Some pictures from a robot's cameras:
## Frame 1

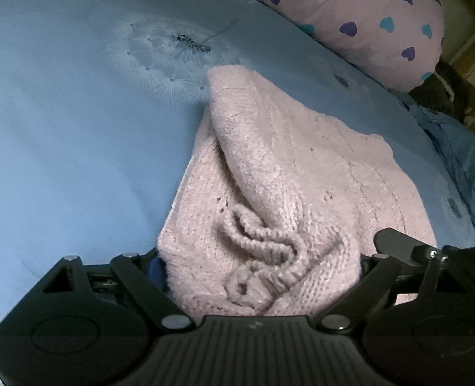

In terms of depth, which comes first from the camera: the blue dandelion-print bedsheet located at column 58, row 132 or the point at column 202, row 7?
The blue dandelion-print bedsheet located at column 58, row 132

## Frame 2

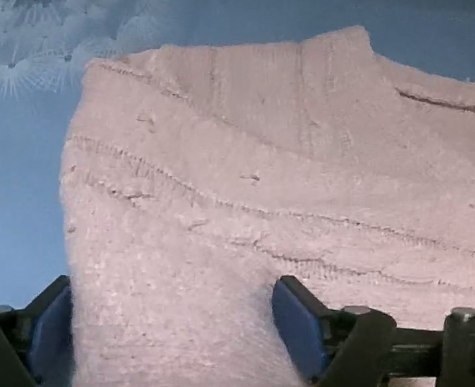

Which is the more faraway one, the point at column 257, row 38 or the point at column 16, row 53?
The point at column 257, row 38

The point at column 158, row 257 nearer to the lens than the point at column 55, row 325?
No

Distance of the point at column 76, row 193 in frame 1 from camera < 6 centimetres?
No

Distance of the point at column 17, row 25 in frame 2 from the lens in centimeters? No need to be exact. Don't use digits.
Twenty-five centimetres

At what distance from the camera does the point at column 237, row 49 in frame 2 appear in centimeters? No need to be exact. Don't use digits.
Twenty-five centimetres

